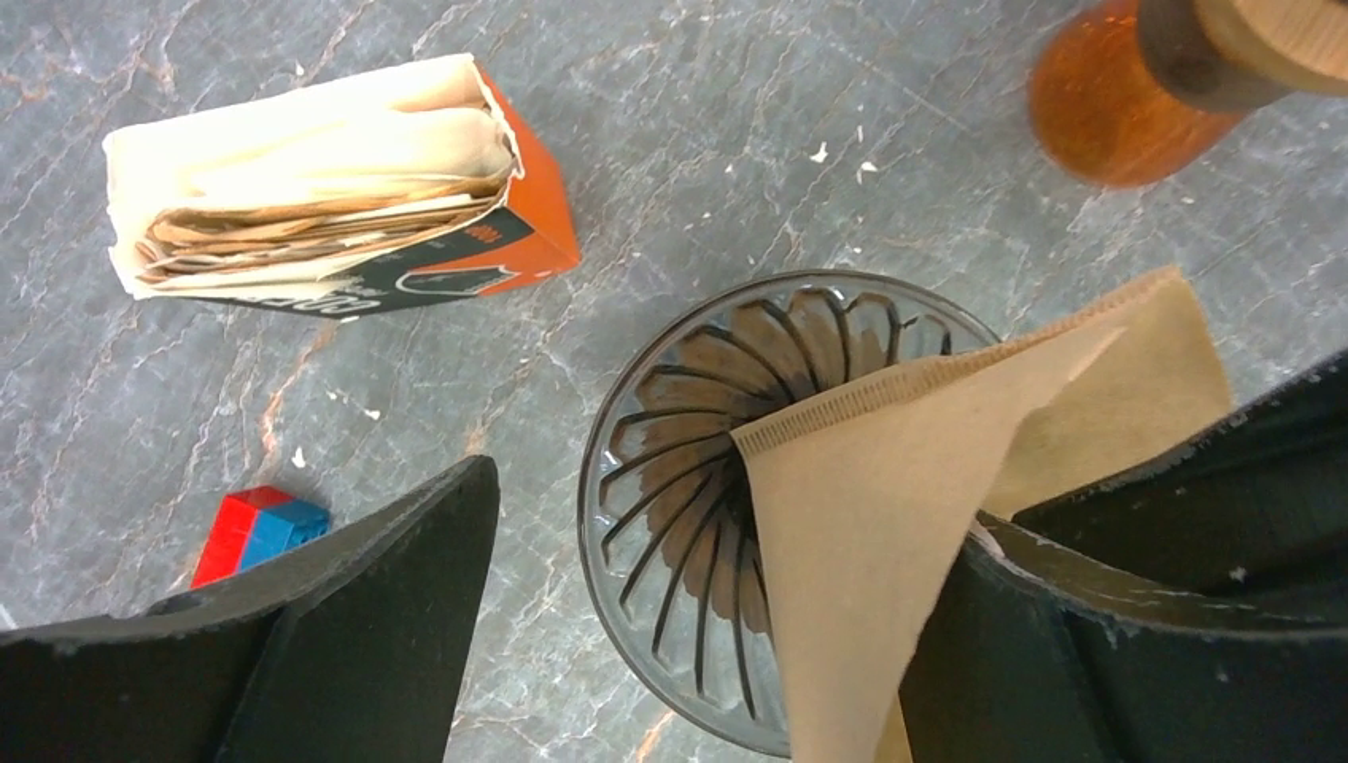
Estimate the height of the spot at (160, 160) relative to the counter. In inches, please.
5.1 in

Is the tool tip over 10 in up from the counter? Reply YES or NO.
NO

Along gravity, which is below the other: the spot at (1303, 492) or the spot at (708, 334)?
the spot at (708, 334)

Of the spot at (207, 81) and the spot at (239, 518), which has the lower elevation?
the spot at (207, 81)

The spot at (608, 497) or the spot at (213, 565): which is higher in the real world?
the spot at (608, 497)

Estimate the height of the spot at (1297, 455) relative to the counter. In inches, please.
9.9 in

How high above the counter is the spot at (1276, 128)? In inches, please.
0.0 in

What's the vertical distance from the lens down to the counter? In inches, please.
13.9 in

